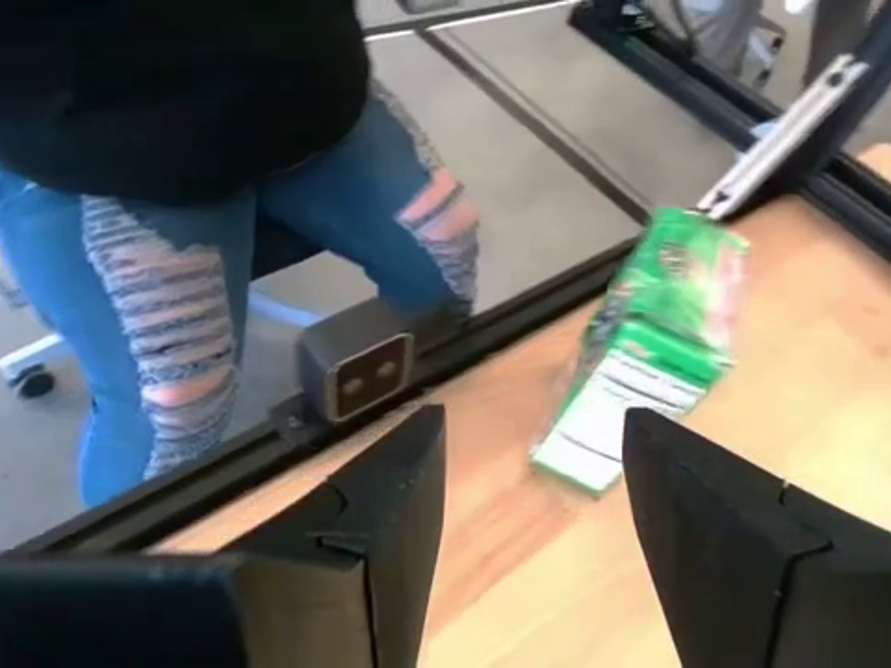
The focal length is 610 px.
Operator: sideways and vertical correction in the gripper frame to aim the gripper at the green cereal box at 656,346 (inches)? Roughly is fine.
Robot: Aligning the claw with the green cereal box at 656,346 in the tool frame takes 2 inches right and 1 inch down.
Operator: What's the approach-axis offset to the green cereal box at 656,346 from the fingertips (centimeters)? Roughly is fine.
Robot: The remaining forward travel before the fingers are even with the green cereal box at 656,346 is 10 centimeters.
